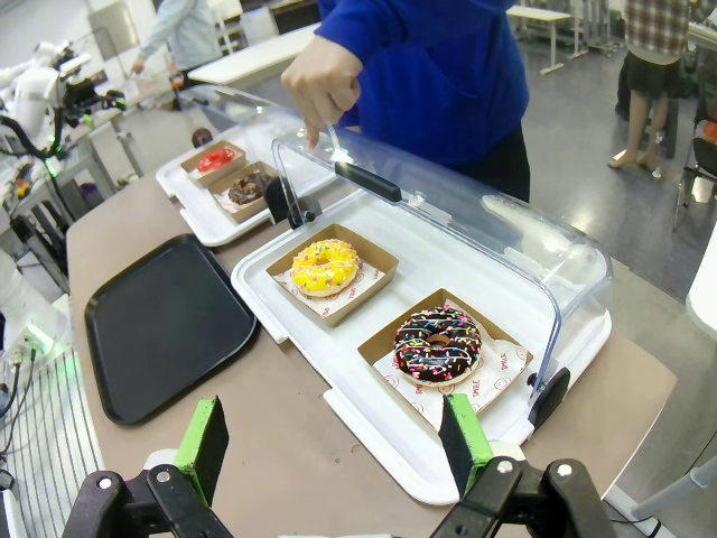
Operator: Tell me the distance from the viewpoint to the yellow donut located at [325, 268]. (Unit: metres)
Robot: 0.530 m.
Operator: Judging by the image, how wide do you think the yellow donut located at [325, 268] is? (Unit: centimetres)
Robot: 9.2 cm.
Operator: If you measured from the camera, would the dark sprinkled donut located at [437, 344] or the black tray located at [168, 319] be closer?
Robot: The dark sprinkled donut.
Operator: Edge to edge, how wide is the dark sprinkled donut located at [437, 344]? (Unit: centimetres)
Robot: 9.3 cm.
